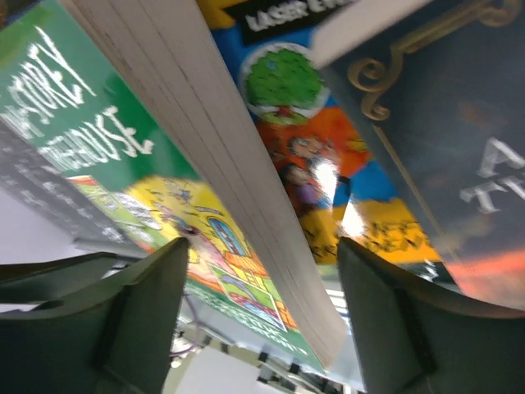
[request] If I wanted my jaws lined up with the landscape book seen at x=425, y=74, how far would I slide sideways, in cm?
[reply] 4.0 right
